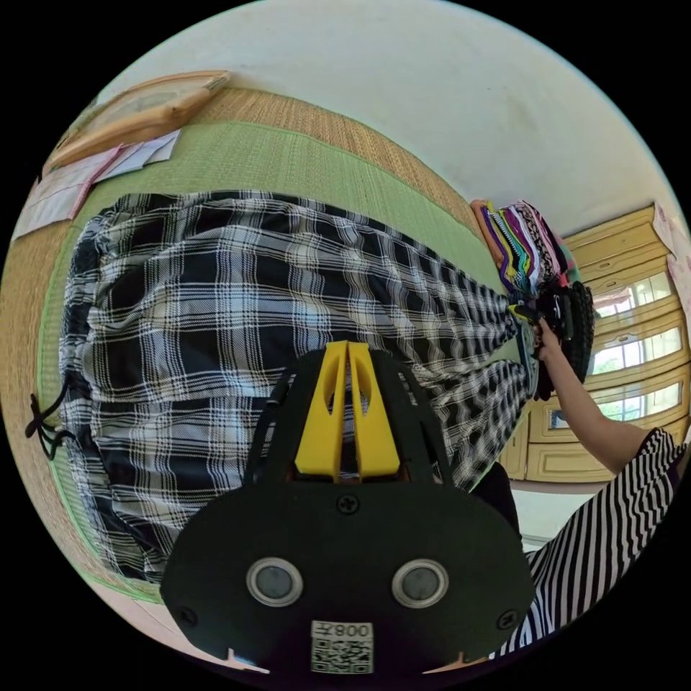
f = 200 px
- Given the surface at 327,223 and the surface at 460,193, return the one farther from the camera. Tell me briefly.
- The surface at 460,193 is further.
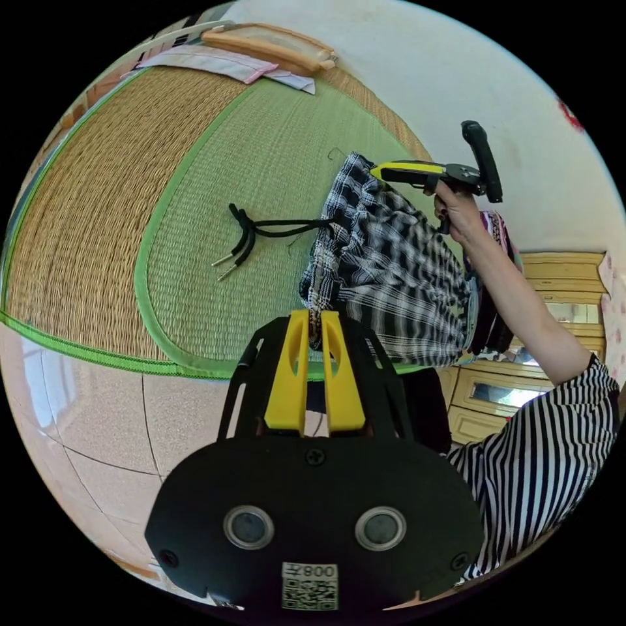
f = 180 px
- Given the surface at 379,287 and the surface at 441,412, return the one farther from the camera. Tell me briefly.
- The surface at 441,412 is further.
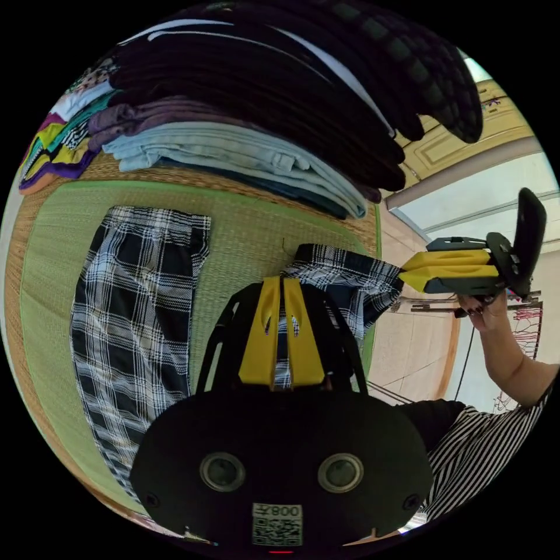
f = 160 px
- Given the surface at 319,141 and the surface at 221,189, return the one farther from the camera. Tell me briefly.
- The surface at 221,189 is further.
